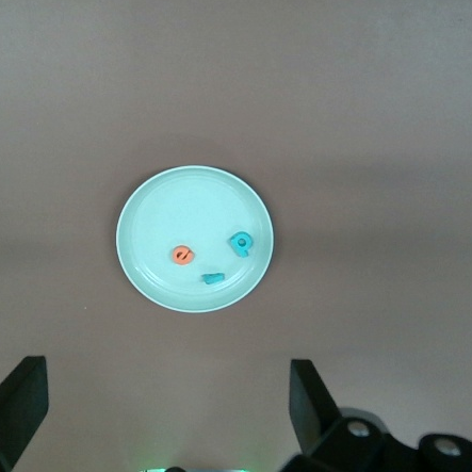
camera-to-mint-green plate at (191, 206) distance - 529 mm
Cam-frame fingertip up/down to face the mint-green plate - Up
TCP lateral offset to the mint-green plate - 3 mm right
